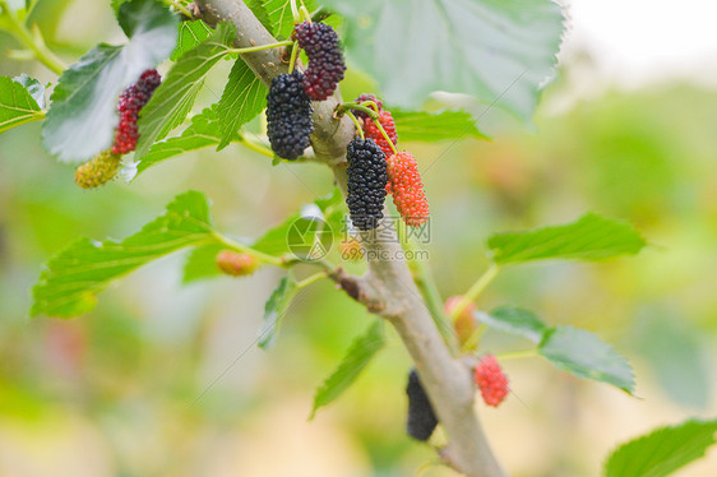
The red unripe mulberry @ (x=132, y=110) length? I need it in inches. Tell me briefly. Answer: The longest measurement of the red unripe mulberry @ (x=132, y=110) is around 1.0 in.
How wide does the hand have to open to take the mulberry @ (x=365, y=183)? I need it in inches. Tell me briefly. Answer: The breadth of the mulberry @ (x=365, y=183) is about 0.4 in.
I need the length of the mulberry @ (x=365, y=183). I need it in inches. Tell me briefly. Answer: A ruler laid along the mulberry @ (x=365, y=183) would read about 1.0 in.
